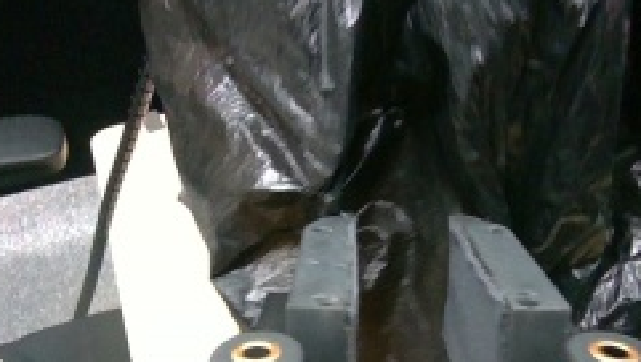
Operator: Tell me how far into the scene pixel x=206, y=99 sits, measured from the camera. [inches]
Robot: I'd estimate 6.0 inches.
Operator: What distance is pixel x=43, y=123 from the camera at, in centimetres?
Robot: Around 53.5 centimetres.
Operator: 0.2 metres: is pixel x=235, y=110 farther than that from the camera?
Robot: No.
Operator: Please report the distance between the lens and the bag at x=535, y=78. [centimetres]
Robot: Somewhere near 9.7 centimetres.
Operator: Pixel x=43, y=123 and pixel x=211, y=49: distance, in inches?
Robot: I get 17.5 inches.
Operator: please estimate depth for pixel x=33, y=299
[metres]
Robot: About 1.339 metres.
